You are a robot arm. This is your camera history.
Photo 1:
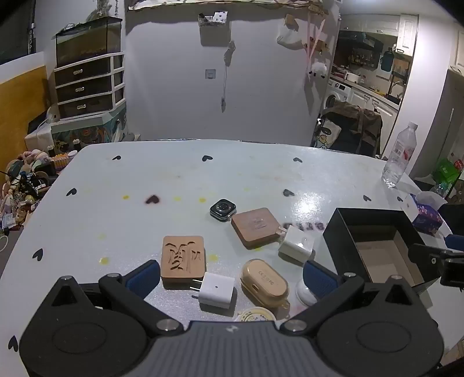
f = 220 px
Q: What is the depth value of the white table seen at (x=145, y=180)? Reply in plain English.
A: The camera is separated from the white table seen at (x=145, y=180) by 0.467 m.
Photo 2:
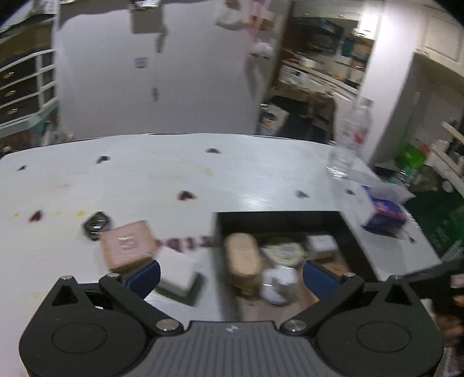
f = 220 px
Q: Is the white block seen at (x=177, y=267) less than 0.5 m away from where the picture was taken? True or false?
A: True.
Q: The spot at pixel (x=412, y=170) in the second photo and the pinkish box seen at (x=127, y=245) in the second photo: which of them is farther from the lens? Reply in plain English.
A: Of the two, the spot at pixel (x=412, y=170) in the second photo and the pinkish box seen at (x=127, y=245) in the second photo, the farther is the spot at pixel (x=412, y=170) in the second photo.
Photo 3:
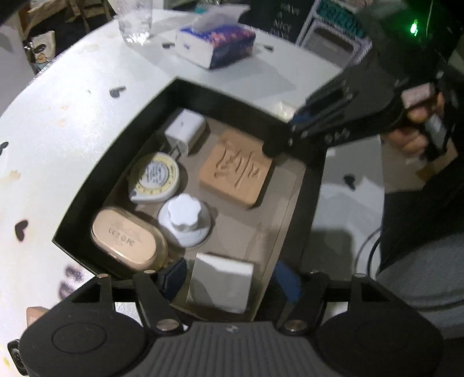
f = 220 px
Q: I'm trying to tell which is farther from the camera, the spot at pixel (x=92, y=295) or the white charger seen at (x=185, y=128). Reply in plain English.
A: Of the spot at pixel (x=92, y=295) and the white charger seen at (x=185, y=128), the one with the larger depth is the white charger seen at (x=185, y=128).
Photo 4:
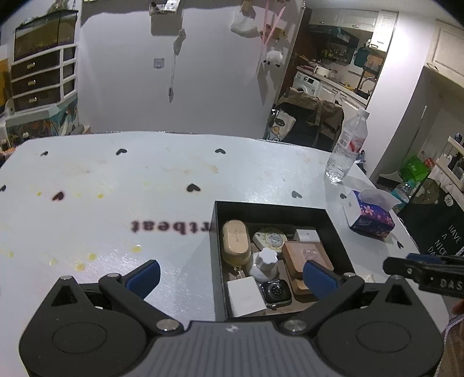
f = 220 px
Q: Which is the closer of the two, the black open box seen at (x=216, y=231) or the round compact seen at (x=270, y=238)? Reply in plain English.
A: Of the two, the black open box seen at (x=216, y=231) and the round compact seen at (x=270, y=238), the one nearest the camera is the black open box.
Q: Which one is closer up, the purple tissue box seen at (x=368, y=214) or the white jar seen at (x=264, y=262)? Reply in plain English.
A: Depth-wise, of the purple tissue box seen at (x=368, y=214) and the white jar seen at (x=264, y=262), the nearer is the white jar.
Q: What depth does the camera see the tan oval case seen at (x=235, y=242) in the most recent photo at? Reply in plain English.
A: The distance between the camera and the tan oval case seen at (x=235, y=242) in the most recent photo comes out to 0.311 m.
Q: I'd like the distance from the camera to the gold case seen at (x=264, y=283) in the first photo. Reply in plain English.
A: The depth of the gold case seen at (x=264, y=283) in the first photo is 0.271 m.
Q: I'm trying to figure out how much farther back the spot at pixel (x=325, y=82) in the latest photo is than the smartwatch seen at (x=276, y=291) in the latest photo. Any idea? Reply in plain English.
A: The extra depth of the spot at pixel (x=325, y=82) in the latest photo over the smartwatch seen at (x=276, y=291) in the latest photo is 1.780 m.
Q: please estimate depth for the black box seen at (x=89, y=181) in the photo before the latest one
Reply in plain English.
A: The depth of the black box seen at (x=89, y=181) in the photo before the latest one is 0.146 m.
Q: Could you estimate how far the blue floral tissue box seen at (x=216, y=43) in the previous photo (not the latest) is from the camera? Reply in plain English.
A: Relative to the camera, the blue floral tissue box seen at (x=216, y=43) in the previous photo (not the latest) sits at a depth of 0.256 m.
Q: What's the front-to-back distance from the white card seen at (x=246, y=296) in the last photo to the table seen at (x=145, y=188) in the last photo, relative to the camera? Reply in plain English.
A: The additional distance from the camera to the table seen at (x=145, y=188) in the last photo, beyond the white card seen at (x=246, y=296) in the last photo, is 0.143 m.
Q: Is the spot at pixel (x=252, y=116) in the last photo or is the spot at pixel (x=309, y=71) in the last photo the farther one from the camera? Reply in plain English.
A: Between the spot at pixel (x=252, y=116) in the last photo and the spot at pixel (x=309, y=71) in the last photo, the more distant from the lens is the spot at pixel (x=309, y=71) in the last photo.
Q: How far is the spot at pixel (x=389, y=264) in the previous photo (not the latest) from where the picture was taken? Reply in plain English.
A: Measured from the camera, the spot at pixel (x=389, y=264) in the previous photo (not the latest) is 0.228 m away.
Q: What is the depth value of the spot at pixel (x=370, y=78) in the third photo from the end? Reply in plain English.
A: The spot at pixel (x=370, y=78) in the third photo from the end lies at roughly 1.324 m from the camera.
